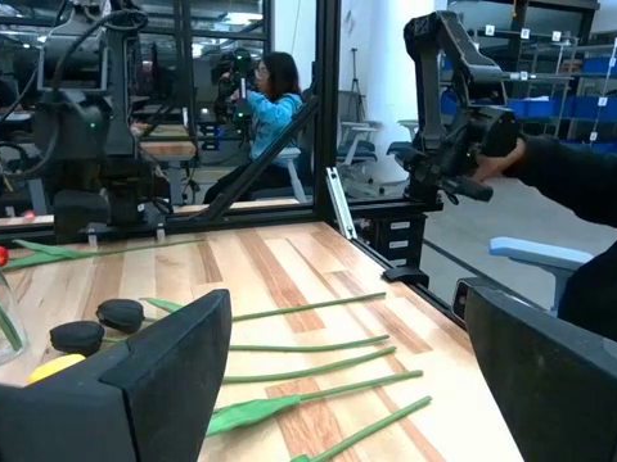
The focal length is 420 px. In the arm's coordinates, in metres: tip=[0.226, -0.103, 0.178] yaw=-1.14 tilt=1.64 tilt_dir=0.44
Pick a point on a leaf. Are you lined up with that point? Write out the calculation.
Leaf: pixel (237, 416)
Going straight down, the gripper lands: below the picture
Offset right in the picture ~ -0.071 m
Offset up in the picture ~ 0.187 m
Picture right, in the arm's axes = (cos(yaw), sin(yaw)) = (cos(-1.14), sin(-1.14)) = (0.418, -0.909)
Picture up, in the arm's axes = (-sin(yaw), cos(yaw)) = (0.909, 0.418)
Move = offset right * picture right + offset up * picture up = -0.071 * (0.418, -0.909) + 0.187 * (0.909, 0.418) = (0.140, 0.143) m
Goal = tip + move = (0.226, -0.103) + (0.140, 0.143) = (0.366, 0.040) m
Length of the move = sqrt(0.140**2 + 0.143**2) = 0.200 m
Lined up (within 0.02 m)? 0.200 >= 0.02, so no
